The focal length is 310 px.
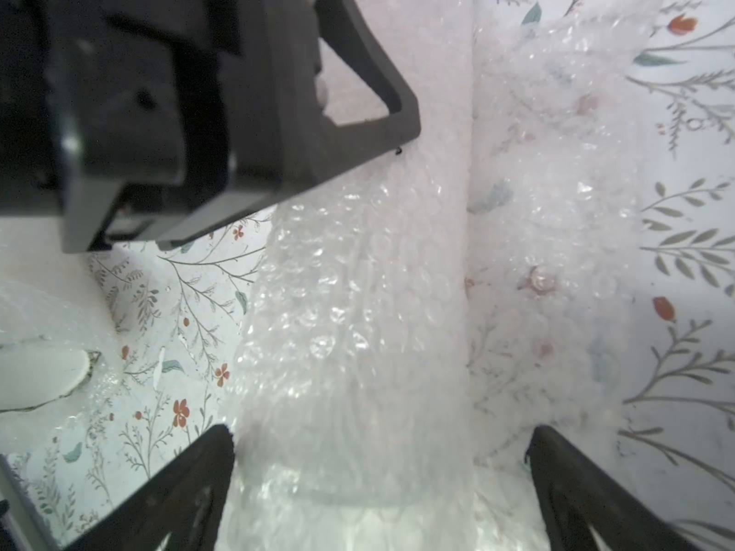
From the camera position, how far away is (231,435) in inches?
3.88

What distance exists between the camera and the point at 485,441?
14.3cm

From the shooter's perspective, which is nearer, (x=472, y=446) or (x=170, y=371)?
(x=472, y=446)

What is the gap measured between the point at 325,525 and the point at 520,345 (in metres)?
0.109

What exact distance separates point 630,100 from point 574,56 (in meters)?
0.041

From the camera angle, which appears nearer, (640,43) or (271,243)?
(271,243)

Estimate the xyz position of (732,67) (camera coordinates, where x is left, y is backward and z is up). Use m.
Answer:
(-0.168, -0.131, 0.089)

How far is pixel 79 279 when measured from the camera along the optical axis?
30.4 cm

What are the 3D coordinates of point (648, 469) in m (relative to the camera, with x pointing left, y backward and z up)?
(-0.109, -0.115, -0.070)

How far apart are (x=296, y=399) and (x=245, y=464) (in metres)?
0.023

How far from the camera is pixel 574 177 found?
151 mm

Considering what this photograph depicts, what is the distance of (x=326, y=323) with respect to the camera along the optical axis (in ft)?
0.322

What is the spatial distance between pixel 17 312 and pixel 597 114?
39.8 cm

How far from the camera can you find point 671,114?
0.138 meters

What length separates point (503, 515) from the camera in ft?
0.436

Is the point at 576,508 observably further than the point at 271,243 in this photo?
No

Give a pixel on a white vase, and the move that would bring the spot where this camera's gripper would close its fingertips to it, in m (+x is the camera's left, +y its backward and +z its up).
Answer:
[21, 376], offset (0.273, -0.158, -0.024)

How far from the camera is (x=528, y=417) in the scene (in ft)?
0.449
